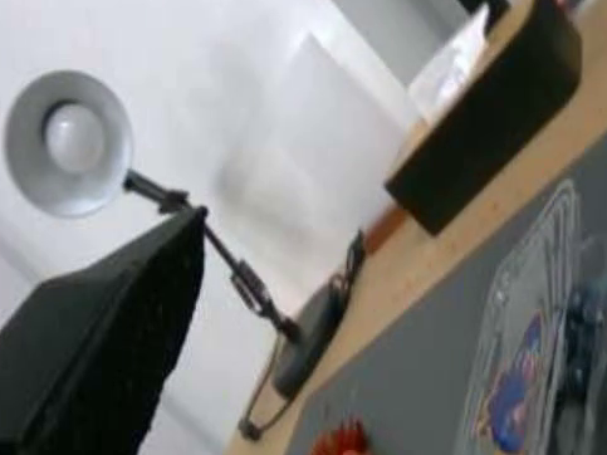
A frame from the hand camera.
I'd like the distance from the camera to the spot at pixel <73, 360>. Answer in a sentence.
The depth is 8.6 cm.
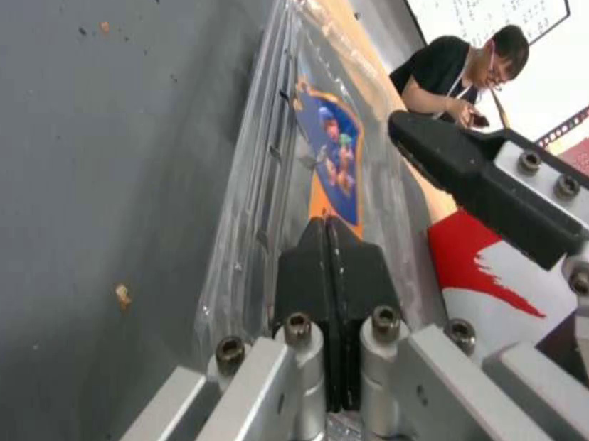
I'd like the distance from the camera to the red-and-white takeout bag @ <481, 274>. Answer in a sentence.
The depth is 36.5 cm.
